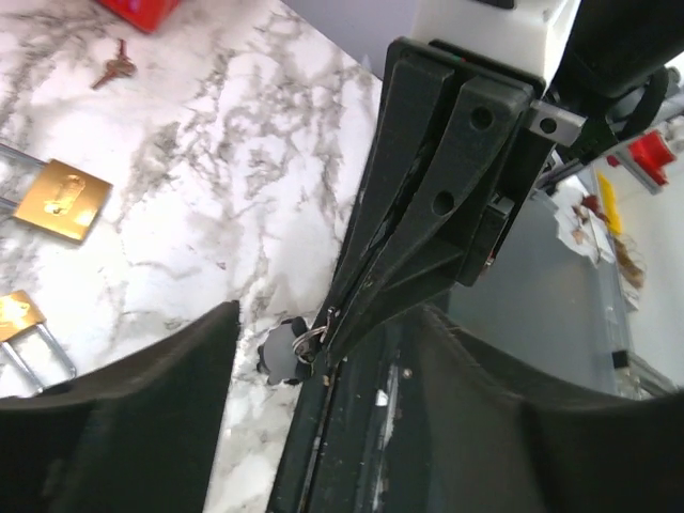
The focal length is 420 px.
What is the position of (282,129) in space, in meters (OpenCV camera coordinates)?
(-0.072, -0.153, 0.486)

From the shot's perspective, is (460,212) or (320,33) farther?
(320,33)

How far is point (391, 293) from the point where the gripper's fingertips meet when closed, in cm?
5.0

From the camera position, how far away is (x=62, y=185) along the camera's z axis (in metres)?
0.311

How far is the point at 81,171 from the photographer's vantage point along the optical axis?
32.5 cm

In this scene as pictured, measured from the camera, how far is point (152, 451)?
83 millimetres

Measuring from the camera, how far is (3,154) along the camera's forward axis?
311 mm

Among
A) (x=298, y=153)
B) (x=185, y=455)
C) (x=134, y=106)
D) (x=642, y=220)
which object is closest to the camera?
(x=185, y=455)

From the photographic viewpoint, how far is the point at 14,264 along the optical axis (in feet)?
0.946

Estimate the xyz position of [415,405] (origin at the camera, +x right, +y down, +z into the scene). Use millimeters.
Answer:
(73, 150, 436)

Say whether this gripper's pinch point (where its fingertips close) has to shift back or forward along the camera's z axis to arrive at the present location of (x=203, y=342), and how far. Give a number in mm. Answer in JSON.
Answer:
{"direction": "back", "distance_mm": 37}

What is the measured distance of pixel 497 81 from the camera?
0.146 metres

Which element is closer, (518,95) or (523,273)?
(518,95)

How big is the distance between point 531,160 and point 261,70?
42.2 centimetres

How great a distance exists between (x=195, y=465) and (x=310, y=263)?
0.332 metres

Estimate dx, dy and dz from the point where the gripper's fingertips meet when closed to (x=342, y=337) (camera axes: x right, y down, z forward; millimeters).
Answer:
(5, 12, 24)

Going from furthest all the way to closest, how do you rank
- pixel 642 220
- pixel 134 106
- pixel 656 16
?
1. pixel 642 220
2. pixel 134 106
3. pixel 656 16

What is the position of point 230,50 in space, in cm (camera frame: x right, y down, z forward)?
(-13.4, -24.7, 48.8)

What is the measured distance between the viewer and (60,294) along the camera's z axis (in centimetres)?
29.7

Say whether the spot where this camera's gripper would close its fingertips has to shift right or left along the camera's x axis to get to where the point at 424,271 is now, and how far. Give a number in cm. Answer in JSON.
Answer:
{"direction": "right", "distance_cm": 4.2}

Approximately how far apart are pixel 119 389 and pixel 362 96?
1.938 ft

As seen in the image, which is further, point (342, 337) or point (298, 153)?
point (298, 153)

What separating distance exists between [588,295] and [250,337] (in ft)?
2.129

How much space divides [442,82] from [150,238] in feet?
0.935

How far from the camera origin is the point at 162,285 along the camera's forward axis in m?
0.341

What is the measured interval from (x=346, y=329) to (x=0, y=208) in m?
0.285

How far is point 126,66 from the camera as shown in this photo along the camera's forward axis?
0.399 m
